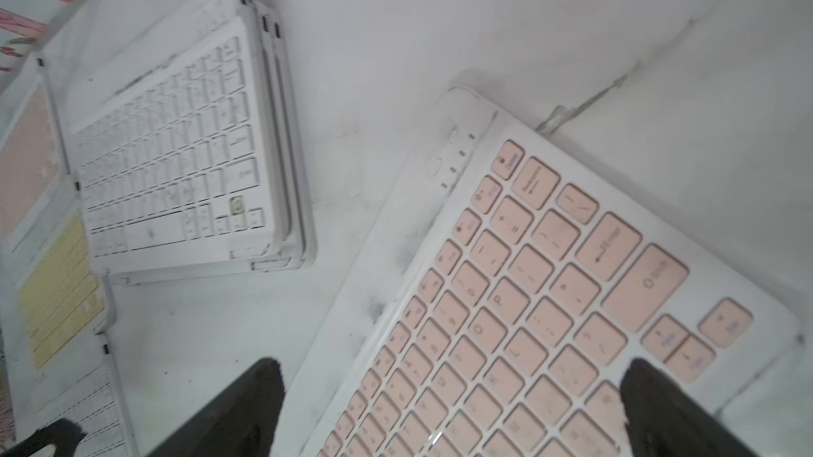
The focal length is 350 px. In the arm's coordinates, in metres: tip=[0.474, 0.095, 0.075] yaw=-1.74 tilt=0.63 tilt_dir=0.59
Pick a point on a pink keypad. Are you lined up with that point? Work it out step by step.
Pink keypad: pixel (502, 317)
Where the gripper would land if lowered vertically: (518, 307)
Error right in the picture ~ -0.007 m
Error up in the picture ~ -0.005 m
Picture right, in the arm's axes = (cos(yaw), sin(yaw)) = (cos(-1.74), sin(-1.74)) = (-0.168, -0.986)
Picture up, in the arm's axes = (-sin(yaw), cos(yaw)) = (0.986, -0.168)
Move = error right * picture right + error up * picture up = -0.007 * (-0.168, -0.986) + (-0.005) * (0.986, -0.168) = (-0.004, 0.008) m
Target = tip + move = (0.474, 0.095) + (-0.004, 0.008) = (0.470, 0.103) m
Distance to move = sqrt((-0.004)**2 + 0.008**2) = 0.009 m
Lined up (within 0.02 m)? 0.009 < 0.02, so yes
